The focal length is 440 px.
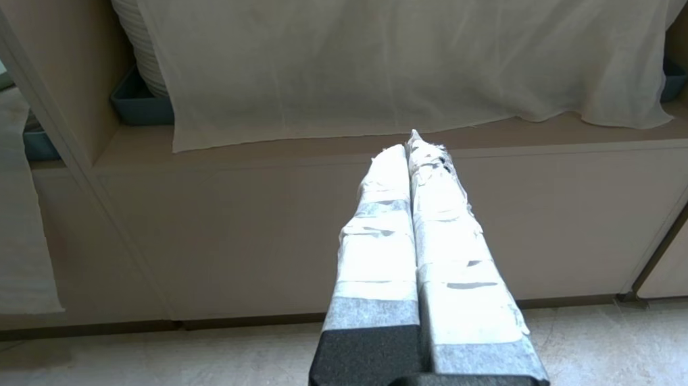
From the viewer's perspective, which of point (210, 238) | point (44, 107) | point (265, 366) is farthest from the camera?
point (265, 366)

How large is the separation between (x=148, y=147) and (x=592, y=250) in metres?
0.660

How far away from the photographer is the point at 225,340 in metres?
0.793

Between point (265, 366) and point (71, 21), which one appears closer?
point (71, 21)

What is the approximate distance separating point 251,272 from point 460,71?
42.8 cm

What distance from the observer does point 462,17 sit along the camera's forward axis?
1.637 feet

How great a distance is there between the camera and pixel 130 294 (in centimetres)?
72.3

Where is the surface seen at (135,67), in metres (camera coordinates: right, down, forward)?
(-0.298, -0.180, 0.631)

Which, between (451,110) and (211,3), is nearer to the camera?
(211,3)

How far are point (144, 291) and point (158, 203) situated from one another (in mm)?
211

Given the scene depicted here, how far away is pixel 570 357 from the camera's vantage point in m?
0.703

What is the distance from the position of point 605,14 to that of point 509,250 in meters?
0.349

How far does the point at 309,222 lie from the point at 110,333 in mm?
478

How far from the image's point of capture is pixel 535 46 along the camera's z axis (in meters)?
0.519

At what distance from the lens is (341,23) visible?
0.507 meters

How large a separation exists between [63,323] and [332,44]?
67.1 cm

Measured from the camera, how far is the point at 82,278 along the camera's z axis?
69.0 cm

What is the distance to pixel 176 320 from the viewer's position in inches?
30.62

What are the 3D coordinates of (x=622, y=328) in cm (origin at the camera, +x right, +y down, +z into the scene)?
(48.7, 23.7, 72.8)

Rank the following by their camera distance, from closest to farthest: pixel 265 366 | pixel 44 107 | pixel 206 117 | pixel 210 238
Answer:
pixel 44 107 → pixel 206 117 → pixel 210 238 → pixel 265 366

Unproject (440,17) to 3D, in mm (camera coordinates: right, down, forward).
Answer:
(115, -207, 498)

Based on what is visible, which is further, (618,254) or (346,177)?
(618,254)

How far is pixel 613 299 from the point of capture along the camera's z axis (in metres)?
0.756
